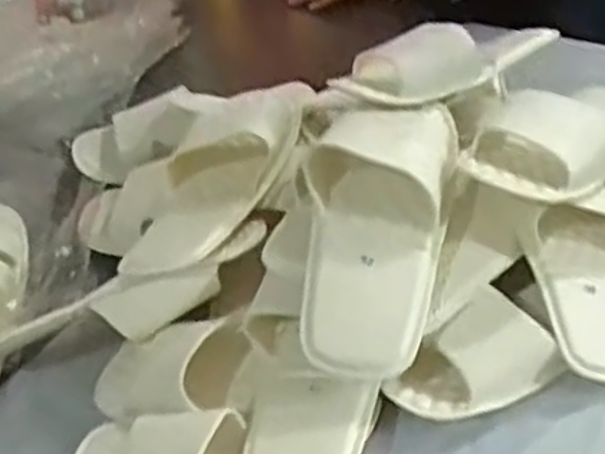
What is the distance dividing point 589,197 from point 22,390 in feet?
1.65

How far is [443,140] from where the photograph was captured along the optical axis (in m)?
0.68

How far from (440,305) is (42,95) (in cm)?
61.1

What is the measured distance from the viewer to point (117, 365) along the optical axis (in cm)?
69.6

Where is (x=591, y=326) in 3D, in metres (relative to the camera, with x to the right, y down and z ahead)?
(0.219, 0.075, 0.622)

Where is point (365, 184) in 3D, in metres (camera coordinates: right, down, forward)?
(0.052, -0.035, 0.691)

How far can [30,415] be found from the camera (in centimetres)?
70.9

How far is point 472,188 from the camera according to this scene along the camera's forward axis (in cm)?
71.3

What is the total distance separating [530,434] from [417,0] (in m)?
0.80

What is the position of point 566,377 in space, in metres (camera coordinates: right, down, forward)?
(0.201, 0.114, 0.622)

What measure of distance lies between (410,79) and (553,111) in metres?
0.12

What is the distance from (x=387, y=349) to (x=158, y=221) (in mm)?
264

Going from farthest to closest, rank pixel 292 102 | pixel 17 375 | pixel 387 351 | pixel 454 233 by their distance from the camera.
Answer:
1. pixel 292 102
2. pixel 17 375
3. pixel 454 233
4. pixel 387 351

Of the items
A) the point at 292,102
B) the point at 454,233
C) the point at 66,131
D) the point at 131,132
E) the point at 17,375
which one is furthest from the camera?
the point at 66,131

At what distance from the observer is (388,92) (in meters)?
0.72

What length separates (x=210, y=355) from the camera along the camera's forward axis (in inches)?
25.53

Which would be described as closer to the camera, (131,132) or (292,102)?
(292,102)

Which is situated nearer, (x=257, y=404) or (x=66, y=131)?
(x=257, y=404)

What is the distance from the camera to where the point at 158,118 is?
93.5 centimetres

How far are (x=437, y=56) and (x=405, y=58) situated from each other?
0.03 m

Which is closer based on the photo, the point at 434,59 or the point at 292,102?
the point at 434,59

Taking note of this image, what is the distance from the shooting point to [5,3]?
1326 mm

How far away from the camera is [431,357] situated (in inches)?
24.28
